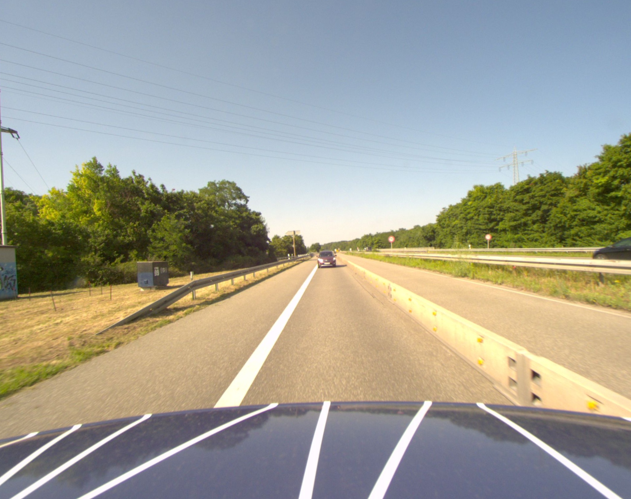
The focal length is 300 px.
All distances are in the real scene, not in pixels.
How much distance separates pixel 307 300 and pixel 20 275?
21.8 metres

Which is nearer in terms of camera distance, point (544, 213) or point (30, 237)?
point (30, 237)

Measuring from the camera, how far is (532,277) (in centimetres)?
1095

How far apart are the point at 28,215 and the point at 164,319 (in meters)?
27.2

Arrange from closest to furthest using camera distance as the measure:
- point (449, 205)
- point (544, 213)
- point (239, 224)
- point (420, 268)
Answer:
1. point (420, 268)
2. point (544, 213)
3. point (239, 224)
4. point (449, 205)

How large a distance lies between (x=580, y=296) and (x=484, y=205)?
4033cm

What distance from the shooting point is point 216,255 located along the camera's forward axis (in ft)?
125

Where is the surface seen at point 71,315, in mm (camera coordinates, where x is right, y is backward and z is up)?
(-7641, -9699, -2092)

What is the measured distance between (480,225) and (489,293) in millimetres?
40921

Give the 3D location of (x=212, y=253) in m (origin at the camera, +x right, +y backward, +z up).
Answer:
(-12.39, -36.83, -0.58)

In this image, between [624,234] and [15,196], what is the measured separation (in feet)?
187

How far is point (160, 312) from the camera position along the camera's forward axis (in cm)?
772

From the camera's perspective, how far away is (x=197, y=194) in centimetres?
4143

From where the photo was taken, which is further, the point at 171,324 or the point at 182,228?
the point at 182,228

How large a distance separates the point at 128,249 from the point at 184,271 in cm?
522

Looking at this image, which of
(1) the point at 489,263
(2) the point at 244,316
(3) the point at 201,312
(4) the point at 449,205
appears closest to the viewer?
(2) the point at 244,316

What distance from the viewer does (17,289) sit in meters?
17.2

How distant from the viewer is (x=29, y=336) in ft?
22.2

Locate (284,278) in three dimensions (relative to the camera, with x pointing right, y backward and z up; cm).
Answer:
(-189, -1850, -180)

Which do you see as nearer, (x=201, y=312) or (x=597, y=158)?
(x=201, y=312)

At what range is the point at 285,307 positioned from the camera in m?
8.96

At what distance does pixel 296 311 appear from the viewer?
27.3ft

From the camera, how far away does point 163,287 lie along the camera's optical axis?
1509 cm
